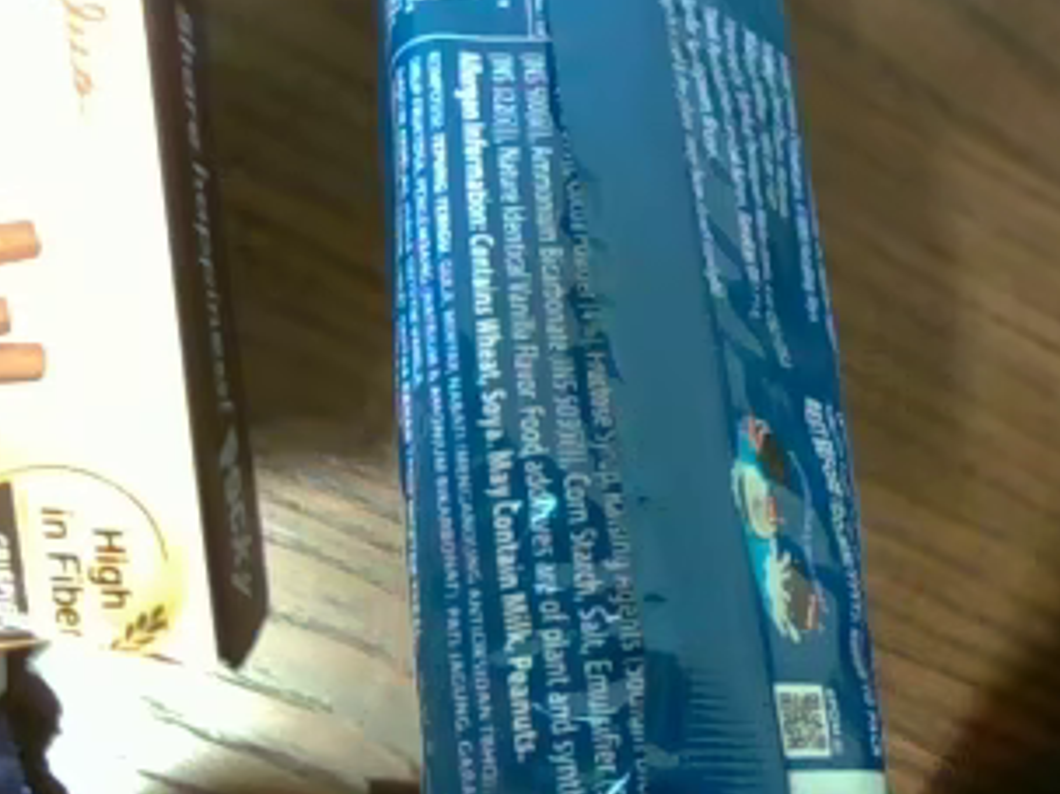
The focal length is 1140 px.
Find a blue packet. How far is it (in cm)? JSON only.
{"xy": [648, 697], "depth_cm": 8.4}
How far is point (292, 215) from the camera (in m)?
0.162
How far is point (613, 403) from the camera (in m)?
0.090
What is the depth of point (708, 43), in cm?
10.5
